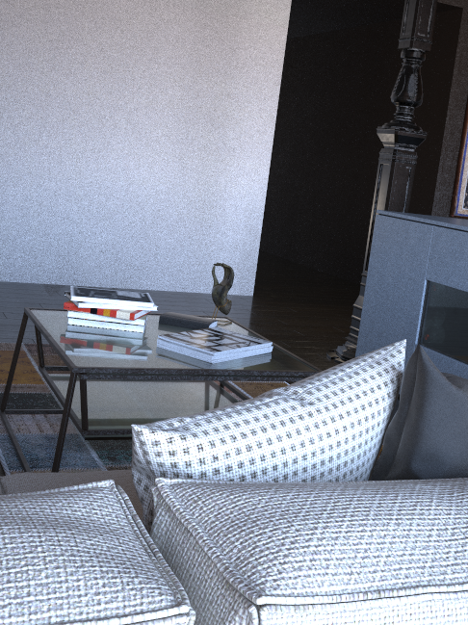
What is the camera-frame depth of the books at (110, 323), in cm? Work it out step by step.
Opposite edges: (67, 323), (144, 326)
Physical span parallel to the image plane ≈ 25.7 cm
Apparent span = √((144 - 67)² + (326 - 323)²) = 77 px
Focal length ≈ 850 px
Depth = focal length · physical span / apparent span = 850 · 25.7 / 77 = 283.7 cm
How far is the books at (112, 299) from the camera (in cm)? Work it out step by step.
Opposite edges: (69, 296), (154, 303)
Physical span parallel to the image plane ≈ 28.4 cm
Apparent span = √((154 - 69)² + (303 - 296)²) = 85 px
Depth = focal length · physical span / apparent span = 850 · 28.4 / 85 = 284.0 cm
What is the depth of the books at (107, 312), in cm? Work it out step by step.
Opposite edges: (64, 306), (144, 315)
Physical span parallel to the image plane ≈ 26.8 cm
Apparent span = √((144 - 64)² + (315 - 306)²) = 81 px
Depth = focal length · physical span / apparent span = 850 · 26.8 / 81 = 281.2 cm
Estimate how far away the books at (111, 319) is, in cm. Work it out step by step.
Opposite edges: (68, 317), (144, 319)
Physical span parallel to the image plane ≈ 25.5 cm
Apparent span = √((144 - 68)² + (319 - 317)²) = 76 px
Depth = focal length · physical span / apparent span = 850 · 25.5 / 76 = 285.2 cm
